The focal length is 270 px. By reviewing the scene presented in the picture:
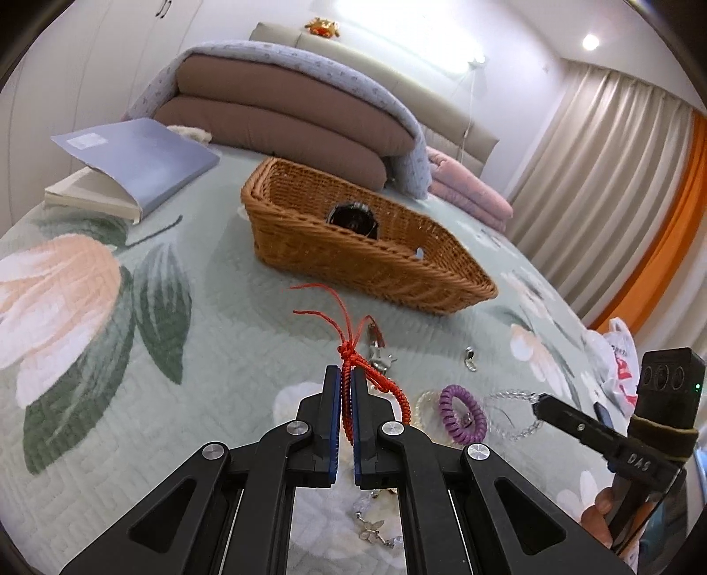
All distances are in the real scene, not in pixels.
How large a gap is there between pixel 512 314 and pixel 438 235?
21.9cm

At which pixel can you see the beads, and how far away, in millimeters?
(513,412), 236 millimeters

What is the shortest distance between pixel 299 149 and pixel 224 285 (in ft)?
1.609

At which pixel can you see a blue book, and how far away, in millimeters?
(133,164), 210 millimeters

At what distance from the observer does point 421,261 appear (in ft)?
0.771

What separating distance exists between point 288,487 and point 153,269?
195 mm

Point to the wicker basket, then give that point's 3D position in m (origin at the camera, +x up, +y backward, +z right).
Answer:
[367, 261], at (0.035, -0.231, 0.016)

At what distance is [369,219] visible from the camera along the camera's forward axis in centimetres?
28.5

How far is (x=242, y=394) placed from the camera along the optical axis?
0.144m

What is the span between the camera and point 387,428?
78 millimetres

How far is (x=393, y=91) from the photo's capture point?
4.311 ft

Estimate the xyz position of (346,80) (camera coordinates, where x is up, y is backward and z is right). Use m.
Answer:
(0.522, -0.485, -0.004)

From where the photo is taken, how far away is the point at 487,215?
136.9 centimetres

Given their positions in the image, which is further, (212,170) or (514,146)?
(514,146)

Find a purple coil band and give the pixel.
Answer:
(462, 414)

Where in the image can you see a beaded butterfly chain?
(371, 527)

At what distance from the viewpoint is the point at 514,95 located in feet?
4.749

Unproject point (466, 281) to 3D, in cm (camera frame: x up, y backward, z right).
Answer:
(2.1, -25.3, 11.7)

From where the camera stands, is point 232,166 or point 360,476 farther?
point 232,166

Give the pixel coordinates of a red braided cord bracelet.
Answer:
[354,358]

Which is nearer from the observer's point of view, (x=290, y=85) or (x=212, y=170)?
(x=212, y=170)

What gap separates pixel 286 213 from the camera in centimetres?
18.6

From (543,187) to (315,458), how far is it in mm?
2410
